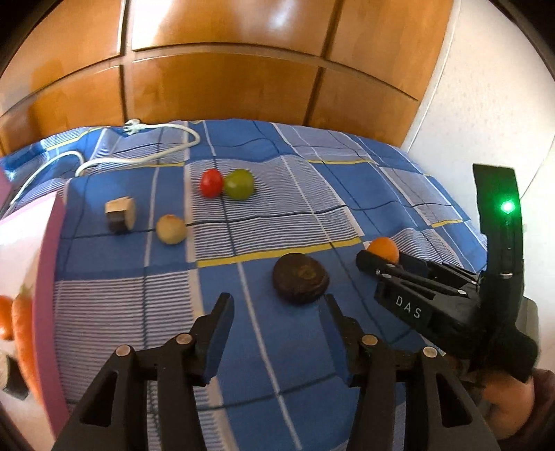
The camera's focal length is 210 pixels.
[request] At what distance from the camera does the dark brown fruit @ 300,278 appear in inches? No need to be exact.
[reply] Its depth is about 6 in.
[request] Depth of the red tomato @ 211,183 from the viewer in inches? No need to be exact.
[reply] 8 in, roughly.
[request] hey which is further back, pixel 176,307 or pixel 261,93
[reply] Pixel 261,93 sits farther back.
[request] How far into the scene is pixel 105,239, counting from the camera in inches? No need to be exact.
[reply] Around 6 in.
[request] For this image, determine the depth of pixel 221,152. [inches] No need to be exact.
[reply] Close to 11 in.
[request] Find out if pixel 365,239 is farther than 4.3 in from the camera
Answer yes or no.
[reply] Yes
